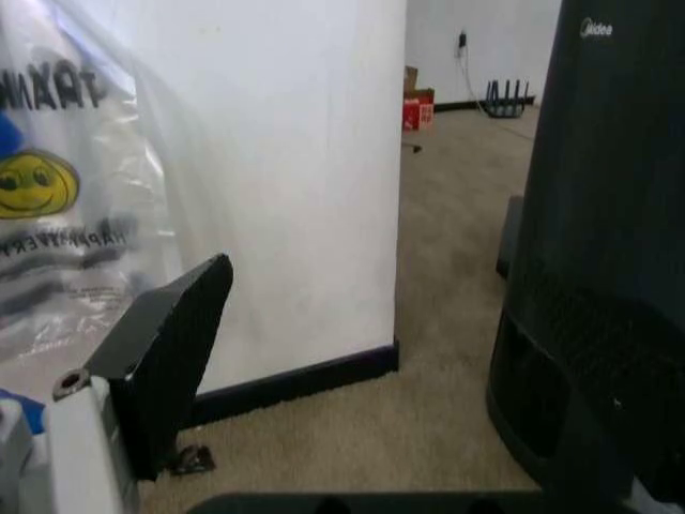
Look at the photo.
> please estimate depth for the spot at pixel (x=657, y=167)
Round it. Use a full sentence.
In camera coordinates, the spot at pixel (x=657, y=167) has a depth of 0.35 m.
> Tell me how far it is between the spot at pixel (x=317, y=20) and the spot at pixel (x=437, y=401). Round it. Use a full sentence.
Between the spot at pixel (x=317, y=20) and the spot at pixel (x=437, y=401), the distance is 0.52 m.
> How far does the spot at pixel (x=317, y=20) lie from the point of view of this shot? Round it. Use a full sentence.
The spot at pixel (x=317, y=20) is at a depth of 0.47 m.
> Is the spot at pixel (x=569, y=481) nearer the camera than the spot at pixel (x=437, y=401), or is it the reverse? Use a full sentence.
Looking at the spot at pixel (x=569, y=481) and the spot at pixel (x=437, y=401), the camera sits closer to the spot at pixel (x=569, y=481).
